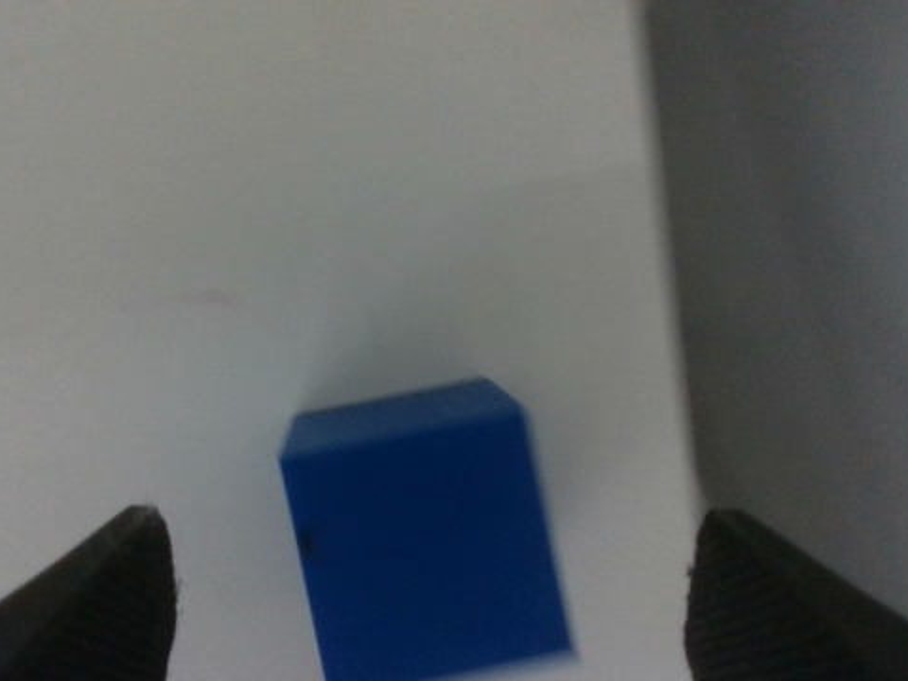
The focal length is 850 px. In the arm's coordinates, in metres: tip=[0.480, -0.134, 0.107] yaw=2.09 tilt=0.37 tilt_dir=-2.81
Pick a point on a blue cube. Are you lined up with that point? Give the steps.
Blue cube: at (411, 481)
Going straight down, the gripper lands at: (401, 517)
Gap right in the image ~ 0.002 m
Gap up in the image ~ 0.007 m
Image right, in the arm's axes = (cos(yaw), sin(yaw)) = (cos(2.09), sin(2.09)) = (-0.496, 0.868)
Image up, in the arm's axes = (-sin(yaw), cos(yaw)) = (-0.868, -0.496)
Move = gap right * image right + gap up * image up = 0.002 * (-0.496, 0.868) + 0.007 * (-0.868, -0.496) = (-0.007, -0.002) m
New position = tip + move = (0.480, -0.134) + (-0.007, -0.002) = (0.473, -0.136) m
Distance to move = sqrt((-0.007)**2 + (-0.002)**2) = 0.007 m
Lined up (within 0.02 m)? 0.007 < 0.02, so yes
